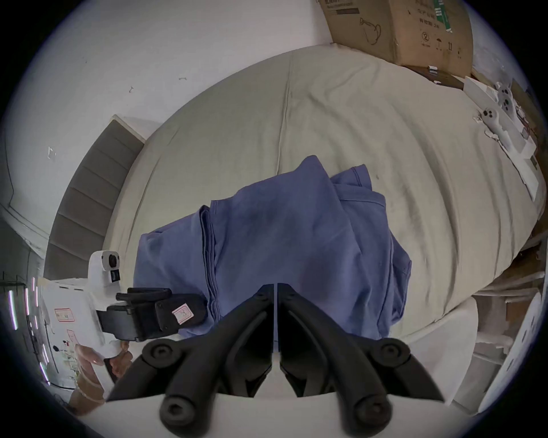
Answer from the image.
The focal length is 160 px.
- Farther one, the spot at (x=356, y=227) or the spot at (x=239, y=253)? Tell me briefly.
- The farther one is the spot at (x=239, y=253).
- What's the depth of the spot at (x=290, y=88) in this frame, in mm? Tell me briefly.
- The spot at (x=290, y=88) sits about 330 millimeters away.
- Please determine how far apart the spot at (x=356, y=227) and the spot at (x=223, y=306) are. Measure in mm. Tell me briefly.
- Somewhere around 166 millimeters.
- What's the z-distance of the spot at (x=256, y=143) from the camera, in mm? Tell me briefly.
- It's roughly 276 millimeters from the lens.
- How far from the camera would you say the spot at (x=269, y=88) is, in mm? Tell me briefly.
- Depth: 373 millimeters.
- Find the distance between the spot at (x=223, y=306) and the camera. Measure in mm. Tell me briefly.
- Roughly 164 millimeters.
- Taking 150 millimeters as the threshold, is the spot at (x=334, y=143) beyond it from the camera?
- yes
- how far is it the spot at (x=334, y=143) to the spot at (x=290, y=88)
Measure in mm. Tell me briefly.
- About 260 millimeters apart.
